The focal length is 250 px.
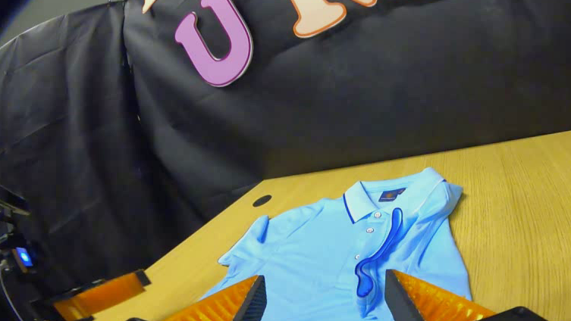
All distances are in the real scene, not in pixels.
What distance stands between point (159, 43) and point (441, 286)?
3.197ft

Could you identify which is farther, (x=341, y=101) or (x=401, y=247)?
(x=341, y=101)

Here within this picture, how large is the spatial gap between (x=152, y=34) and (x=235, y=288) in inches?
37.20

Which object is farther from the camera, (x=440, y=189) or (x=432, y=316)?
(x=440, y=189)

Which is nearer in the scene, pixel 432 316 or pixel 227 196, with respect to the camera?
pixel 432 316

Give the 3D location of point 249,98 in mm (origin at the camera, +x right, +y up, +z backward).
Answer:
(-91, 173, -582)

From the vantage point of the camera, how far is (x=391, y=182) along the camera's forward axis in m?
0.394

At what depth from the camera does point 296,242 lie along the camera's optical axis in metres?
0.354

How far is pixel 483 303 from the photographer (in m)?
0.114

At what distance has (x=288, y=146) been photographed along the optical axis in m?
0.606

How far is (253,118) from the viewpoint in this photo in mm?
606

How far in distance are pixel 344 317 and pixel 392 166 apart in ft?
1.182

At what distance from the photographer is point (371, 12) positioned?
0.342m

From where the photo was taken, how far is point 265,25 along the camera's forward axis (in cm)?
45.9

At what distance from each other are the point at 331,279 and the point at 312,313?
0.186 ft

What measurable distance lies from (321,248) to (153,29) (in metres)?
0.936

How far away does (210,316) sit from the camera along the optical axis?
8.8 cm

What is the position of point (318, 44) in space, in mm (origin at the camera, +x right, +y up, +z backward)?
(57, 262, -428)

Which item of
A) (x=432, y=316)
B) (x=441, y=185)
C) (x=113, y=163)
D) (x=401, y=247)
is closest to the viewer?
(x=432, y=316)

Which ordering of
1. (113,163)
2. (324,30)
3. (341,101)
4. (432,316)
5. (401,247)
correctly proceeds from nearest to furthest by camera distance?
(432,316)
(401,247)
(324,30)
(341,101)
(113,163)

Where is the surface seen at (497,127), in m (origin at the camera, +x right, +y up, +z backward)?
(0.383, 0.078, -0.318)

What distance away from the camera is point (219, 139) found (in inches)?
27.92

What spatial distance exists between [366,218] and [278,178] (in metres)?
0.385
